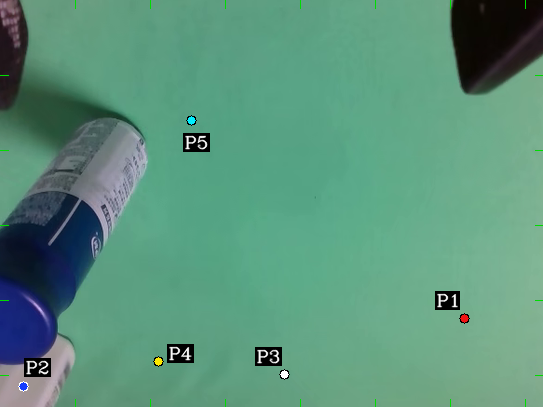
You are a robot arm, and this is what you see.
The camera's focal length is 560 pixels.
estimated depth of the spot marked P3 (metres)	0.485
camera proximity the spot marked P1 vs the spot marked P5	spot marked P5
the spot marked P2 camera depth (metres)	0.432
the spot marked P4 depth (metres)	0.487
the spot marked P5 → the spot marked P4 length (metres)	0.227
